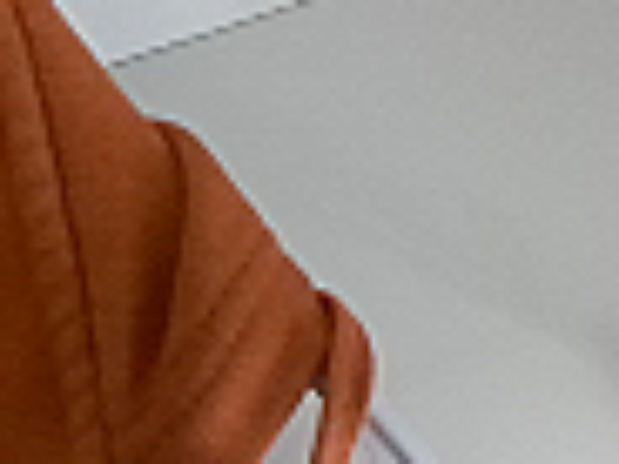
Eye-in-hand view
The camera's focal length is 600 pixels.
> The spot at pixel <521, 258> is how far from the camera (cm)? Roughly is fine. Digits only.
22
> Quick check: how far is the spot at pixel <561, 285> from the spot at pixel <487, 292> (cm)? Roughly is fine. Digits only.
3
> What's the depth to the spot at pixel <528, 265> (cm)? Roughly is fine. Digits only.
22
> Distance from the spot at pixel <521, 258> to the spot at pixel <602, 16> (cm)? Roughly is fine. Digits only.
12
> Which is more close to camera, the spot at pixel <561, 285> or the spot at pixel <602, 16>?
spot at pixel <561, 285>
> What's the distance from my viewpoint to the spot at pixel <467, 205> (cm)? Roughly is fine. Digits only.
23
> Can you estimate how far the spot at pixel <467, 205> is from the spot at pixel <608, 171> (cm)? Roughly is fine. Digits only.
6
